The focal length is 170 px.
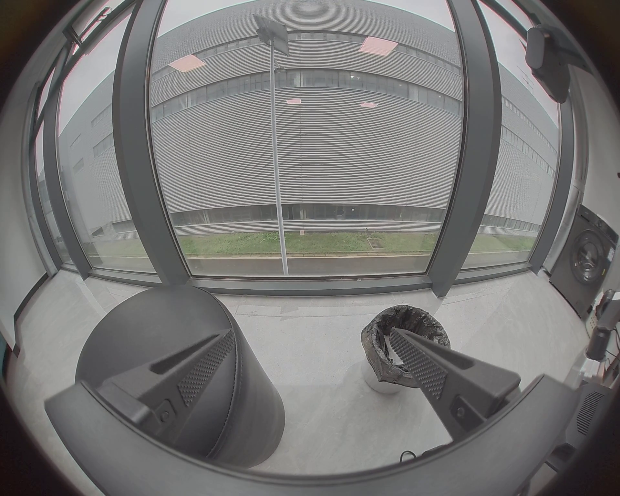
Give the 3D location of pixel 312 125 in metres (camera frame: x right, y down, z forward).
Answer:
(0.010, -0.453, 0.532)

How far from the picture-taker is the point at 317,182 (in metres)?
0.641

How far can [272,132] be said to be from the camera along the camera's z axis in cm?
53.4

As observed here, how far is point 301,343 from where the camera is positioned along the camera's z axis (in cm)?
60.9

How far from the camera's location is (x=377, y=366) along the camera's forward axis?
345mm

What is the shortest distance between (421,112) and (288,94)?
530 mm

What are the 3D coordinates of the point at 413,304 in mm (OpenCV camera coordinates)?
(530, 286, 754)

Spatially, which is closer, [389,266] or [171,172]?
[171,172]

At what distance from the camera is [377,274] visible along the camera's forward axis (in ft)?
2.839

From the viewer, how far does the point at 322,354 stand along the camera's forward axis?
1.863 feet

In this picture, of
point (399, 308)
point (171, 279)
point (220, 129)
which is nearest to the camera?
point (399, 308)

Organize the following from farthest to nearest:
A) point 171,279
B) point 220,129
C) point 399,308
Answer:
point 171,279 > point 220,129 > point 399,308

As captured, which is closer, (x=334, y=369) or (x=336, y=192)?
(x=334, y=369)

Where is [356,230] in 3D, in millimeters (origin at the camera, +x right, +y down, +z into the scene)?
(211, -84, 747)

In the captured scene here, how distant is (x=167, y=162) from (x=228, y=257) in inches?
21.61

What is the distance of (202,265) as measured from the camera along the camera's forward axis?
83.8 cm

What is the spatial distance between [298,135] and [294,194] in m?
0.231

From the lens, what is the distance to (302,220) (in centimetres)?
72.2

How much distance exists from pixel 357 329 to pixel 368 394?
0.266 m

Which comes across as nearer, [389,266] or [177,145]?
[177,145]

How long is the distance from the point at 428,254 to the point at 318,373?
808 mm

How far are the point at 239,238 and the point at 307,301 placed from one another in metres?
0.446

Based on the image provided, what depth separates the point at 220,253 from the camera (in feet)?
2.626
